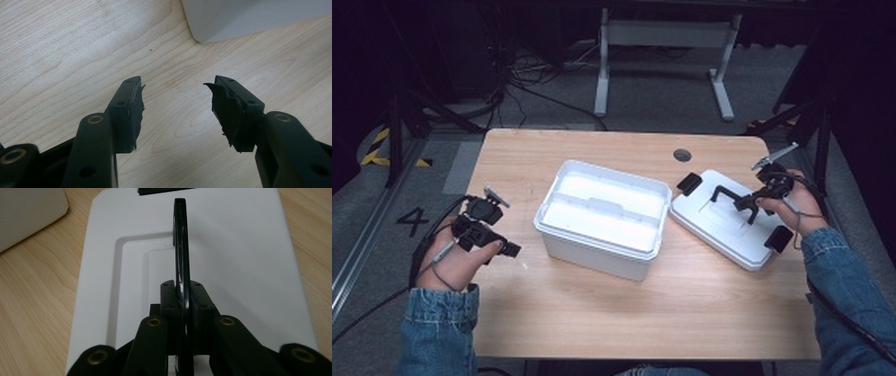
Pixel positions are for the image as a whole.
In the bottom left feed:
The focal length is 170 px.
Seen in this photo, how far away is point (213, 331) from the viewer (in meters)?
0.069

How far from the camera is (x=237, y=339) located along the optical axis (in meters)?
0.059

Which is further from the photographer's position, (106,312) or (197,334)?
(106,312)

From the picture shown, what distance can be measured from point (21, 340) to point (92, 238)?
13.5cm

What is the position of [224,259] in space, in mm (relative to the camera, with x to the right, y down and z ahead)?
(49, -19, 142)

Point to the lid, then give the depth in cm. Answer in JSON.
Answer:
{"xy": [234, 259], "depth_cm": 14.0}

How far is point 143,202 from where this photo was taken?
0.165 metres

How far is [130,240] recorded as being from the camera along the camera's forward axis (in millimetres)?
162

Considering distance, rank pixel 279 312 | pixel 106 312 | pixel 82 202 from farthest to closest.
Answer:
1. pixel 82 202
2. pixel 106 312
3. pixel 279 312

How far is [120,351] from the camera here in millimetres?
63

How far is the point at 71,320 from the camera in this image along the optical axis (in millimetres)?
176

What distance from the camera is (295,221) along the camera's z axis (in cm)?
16.3

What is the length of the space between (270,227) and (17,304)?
268mm

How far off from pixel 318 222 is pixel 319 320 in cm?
9.2

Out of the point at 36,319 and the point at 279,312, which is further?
the point at 36,319

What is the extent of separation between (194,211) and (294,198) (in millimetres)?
101

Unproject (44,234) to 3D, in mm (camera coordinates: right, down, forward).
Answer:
(-148, -58, 206)

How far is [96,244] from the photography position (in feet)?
0.533
